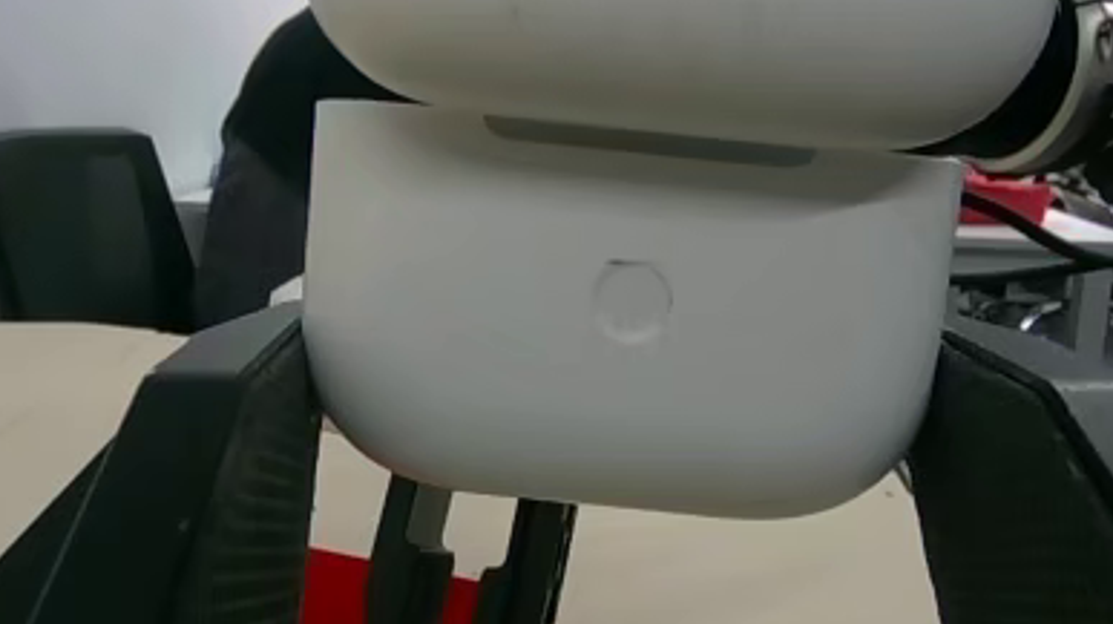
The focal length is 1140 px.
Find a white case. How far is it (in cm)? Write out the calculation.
Pixel: (651, 196)
Endpoints: (303, 284), (938, 350)
Size in the image = √((938 - 303)² + (350 - 284)²) = 638 px
True size ≈ 5.0 cm
Depth = focal length × true size / size in the image = 1140 × 5.0 / 638 = 8.9 cm
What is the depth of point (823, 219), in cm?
8.5
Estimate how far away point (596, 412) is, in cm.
8.7
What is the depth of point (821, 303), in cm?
8.5
